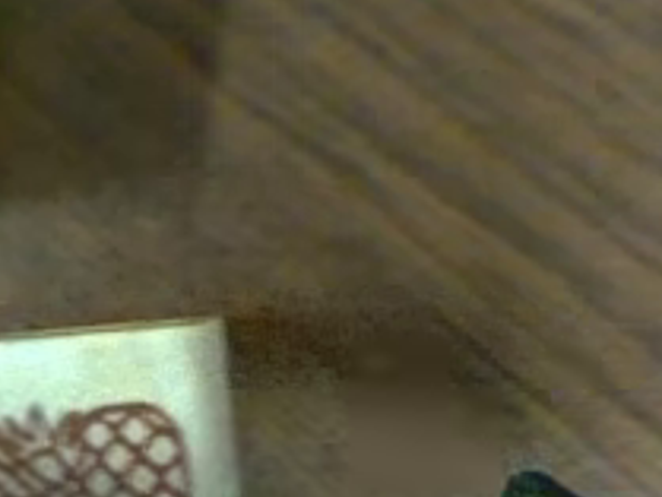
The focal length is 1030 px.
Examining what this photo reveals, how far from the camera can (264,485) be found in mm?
131

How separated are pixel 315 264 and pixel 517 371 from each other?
27 mm

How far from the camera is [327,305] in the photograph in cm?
13.2

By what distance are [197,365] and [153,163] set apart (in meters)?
0.04

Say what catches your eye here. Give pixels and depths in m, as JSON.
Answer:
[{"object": "pineapple block", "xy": [77, 485], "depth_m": 0.099}]

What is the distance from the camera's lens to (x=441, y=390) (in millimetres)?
132

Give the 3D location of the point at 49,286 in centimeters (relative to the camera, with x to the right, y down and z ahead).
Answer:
(-3.6, 0.5, 13.0)

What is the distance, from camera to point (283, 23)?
133 mm

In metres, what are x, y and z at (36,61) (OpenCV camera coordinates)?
(-0.039, -0.025, 0.131)

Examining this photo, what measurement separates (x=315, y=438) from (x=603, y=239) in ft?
0.14

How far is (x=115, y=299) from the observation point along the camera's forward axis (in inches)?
5.13

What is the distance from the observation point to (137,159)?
0.430 ft

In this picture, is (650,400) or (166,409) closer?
(166,409)

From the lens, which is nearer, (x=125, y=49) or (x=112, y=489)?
(x=112, y=489)

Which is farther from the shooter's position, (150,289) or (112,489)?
(150,289)

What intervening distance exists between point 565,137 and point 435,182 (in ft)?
0.06

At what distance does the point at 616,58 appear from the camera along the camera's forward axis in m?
0.13

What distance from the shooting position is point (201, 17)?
0.433ft
